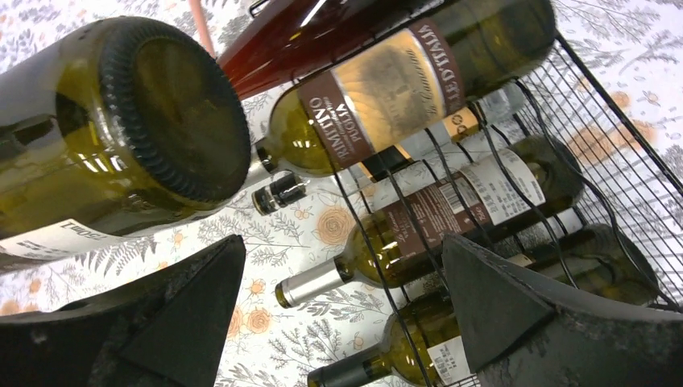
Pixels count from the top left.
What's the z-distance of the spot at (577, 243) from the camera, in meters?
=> 0.282 m
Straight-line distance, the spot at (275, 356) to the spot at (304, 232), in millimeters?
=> 143 mm
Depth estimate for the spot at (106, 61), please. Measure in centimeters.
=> 9.6 cm
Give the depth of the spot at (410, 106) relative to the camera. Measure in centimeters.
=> 23.4 cm
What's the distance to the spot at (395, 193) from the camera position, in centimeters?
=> 39.3 cm
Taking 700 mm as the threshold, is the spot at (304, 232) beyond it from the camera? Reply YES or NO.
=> NO
